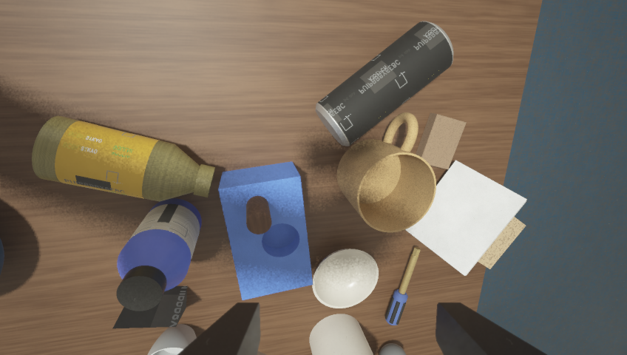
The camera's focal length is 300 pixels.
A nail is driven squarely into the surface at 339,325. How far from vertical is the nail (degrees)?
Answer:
90
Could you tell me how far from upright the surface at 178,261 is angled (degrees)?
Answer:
31
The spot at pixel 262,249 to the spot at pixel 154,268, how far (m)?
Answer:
0.10
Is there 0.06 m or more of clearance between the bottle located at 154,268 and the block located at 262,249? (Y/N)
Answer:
N
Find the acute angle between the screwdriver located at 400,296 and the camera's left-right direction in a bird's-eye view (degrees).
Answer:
77
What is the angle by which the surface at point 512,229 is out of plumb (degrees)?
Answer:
90
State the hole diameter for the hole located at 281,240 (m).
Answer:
0.04
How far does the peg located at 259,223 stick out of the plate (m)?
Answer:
0.04
